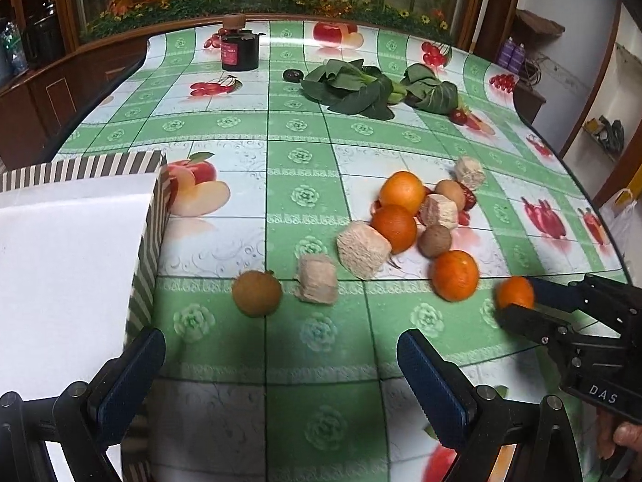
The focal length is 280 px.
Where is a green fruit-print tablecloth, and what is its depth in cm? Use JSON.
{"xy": [293, 138], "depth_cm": 24.6}
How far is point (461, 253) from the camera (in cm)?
15.0
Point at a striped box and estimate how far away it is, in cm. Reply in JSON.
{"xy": [148, 248], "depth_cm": 13.6}
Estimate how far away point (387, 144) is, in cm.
25.3
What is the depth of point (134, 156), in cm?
16.7
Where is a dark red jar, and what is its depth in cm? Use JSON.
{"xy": [240, 48], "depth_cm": 32.1}
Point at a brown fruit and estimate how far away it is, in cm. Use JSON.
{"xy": [256, 294], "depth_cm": 13.9}
